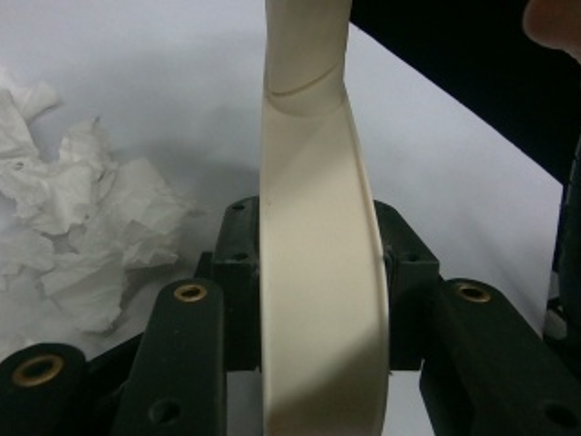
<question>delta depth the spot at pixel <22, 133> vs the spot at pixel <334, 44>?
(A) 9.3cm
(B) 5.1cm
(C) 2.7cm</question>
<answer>B</answer>
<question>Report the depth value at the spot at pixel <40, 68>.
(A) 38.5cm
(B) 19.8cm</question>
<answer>B</answer>
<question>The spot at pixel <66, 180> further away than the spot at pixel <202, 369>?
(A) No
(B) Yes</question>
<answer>B</answer>
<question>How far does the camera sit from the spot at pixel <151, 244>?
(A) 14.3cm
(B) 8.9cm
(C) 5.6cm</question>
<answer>A</answer>
